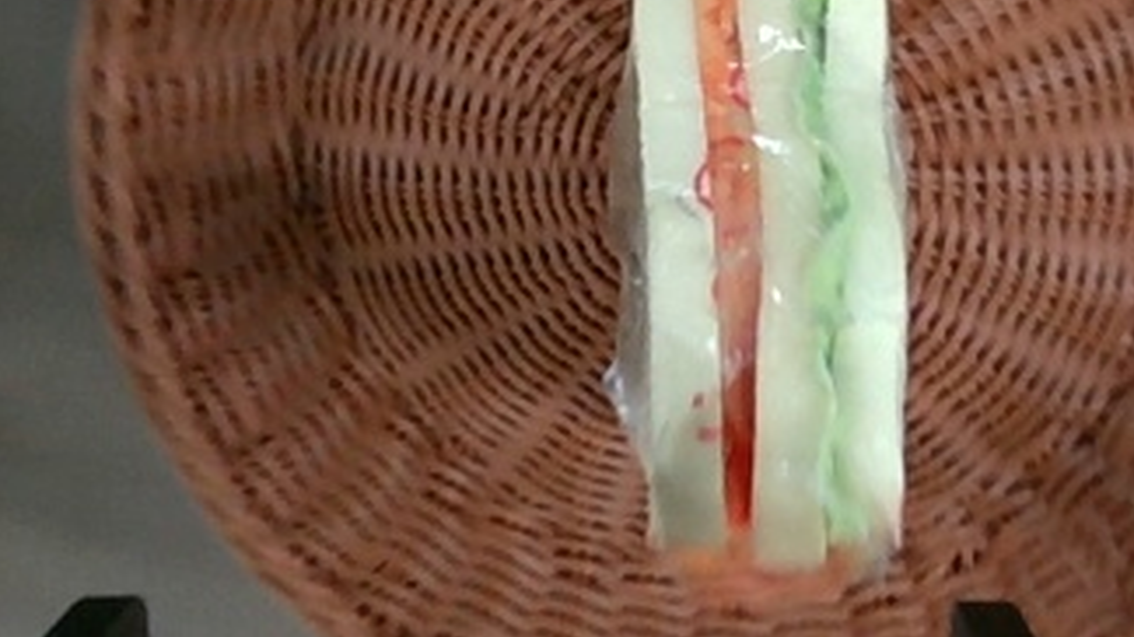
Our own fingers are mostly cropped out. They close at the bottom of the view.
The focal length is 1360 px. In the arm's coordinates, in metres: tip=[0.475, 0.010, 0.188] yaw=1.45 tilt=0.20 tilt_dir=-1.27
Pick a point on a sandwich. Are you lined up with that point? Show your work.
Sandwich: at (764, 257)
Going straight down, the gripper lands at: (672, 369)
Error right in the image: about 0.015 m
Error up in the image: about 0.019 m
Image right, in the arm's axes = (cos(yaw), sin(yaw)) = (cos(1.45), sin(1.45)) = (0.121, 0.993)
Image up, in the arm's axes = (-sin(yaw), cos(yaw)) = (-0.993, 0.121)
Move = error right * image right + error up * image up = 0.015 * (0.121, 0.993) + 0.019 * (-0.993, 0.121) = (-0.017, 0.017) m
New position = tip + move = (0.475, 0.010) + (-0.017, 0.017) = (0.458, 0.027) m
Length of the move = sqrt((-0.017)^2 + 0.017^2) = 0.024 m
Lined up (within 0.02 m)? 0.024 >= 0.02, so no
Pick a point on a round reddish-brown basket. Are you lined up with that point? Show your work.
Round reddish-brown basket: at (341, 208)
Going straight down, the gripper lands at: (672, 369)
Error right in the image: about -0.105 m
Error up in the image: about -0.001 m
Image right, in the arm's axes = (cos(yaw), sin(yaw)) = (cos(1.45), sin(1.45)) = (0.121, 0.993)
Image up, in the arm's axes = (-sin(yaw), cos(yaw)) = (-0.993, 0.121)
Move = error right * image right + error up * image up = -0.105 * (0.121, 0.993) + (-0.001) * (-0.993, 0.121) = (-0.012, -0.104) m
New position = tip + move = (0.475, 0.010) + (-0.012, -0.104) = (0.463, -0.094) m
Length of the move = sqrt((-0.012)^2 + (-0.104)^2) = 0.105 m
Lined up (within 0.02 m)? 0.105 >= 0.02, so no
